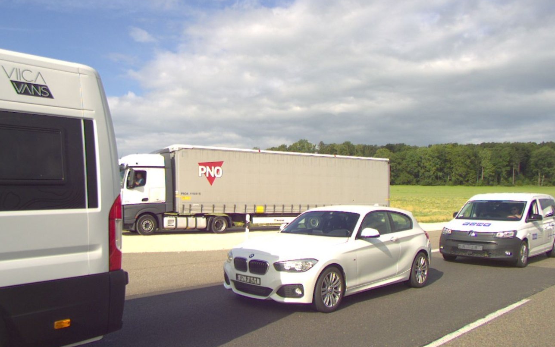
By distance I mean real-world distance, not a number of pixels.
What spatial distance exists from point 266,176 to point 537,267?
13.5 metres

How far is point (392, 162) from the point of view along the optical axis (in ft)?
88.8

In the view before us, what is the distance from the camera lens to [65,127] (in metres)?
3.00

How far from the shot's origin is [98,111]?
3.23 m

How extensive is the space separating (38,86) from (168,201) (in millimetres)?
16926

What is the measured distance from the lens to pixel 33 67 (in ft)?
9.59

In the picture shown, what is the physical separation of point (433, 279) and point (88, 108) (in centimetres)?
730

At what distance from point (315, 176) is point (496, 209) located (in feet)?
38.0

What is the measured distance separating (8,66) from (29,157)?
2.01 feet

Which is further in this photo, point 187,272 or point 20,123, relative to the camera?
point 187,272

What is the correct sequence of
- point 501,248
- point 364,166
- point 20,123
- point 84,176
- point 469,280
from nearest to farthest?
point 20,123 < point 84,176 < point 469,280 < point 501,248 < point 364,166

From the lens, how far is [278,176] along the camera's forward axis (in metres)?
22.6

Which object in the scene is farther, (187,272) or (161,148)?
(161,148)

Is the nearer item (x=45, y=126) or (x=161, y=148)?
(x=45, y=126)

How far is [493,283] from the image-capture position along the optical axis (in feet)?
26.8

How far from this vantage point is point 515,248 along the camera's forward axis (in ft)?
34.3

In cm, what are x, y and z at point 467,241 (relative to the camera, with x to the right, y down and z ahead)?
(452, 159, 1092)

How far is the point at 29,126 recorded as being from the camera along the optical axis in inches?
111

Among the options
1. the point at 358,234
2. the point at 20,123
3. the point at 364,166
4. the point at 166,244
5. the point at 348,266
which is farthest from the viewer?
the point at 364,166

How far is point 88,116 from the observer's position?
3157 mm

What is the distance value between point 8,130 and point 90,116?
1.99 ft

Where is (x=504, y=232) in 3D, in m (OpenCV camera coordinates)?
(5.26, 1.37, 10.77)

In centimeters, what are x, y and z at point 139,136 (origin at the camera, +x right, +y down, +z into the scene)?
(-111, -29, 335)
